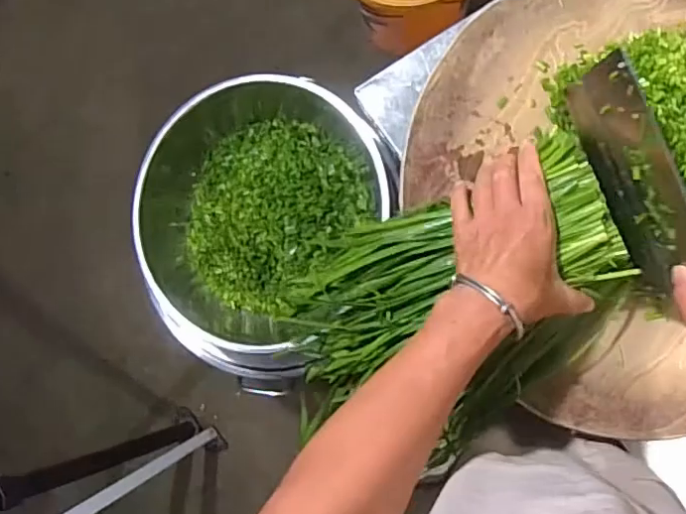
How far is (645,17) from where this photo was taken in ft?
1.672

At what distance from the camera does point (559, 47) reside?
0.526 m

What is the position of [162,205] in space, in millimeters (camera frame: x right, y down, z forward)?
(-298, -77, 970)

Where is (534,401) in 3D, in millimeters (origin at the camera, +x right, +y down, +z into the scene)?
(164, 130, 516)

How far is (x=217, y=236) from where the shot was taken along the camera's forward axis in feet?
3.085

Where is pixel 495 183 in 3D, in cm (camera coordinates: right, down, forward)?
(12.2, -5.8, 47.8)

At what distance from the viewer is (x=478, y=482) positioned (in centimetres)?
37.6

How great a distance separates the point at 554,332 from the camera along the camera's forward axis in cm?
50.3

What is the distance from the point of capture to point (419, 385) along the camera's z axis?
0.385 meters

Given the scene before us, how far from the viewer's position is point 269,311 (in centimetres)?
94.2

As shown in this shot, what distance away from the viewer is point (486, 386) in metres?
0.507

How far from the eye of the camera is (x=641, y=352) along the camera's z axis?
1.661ft
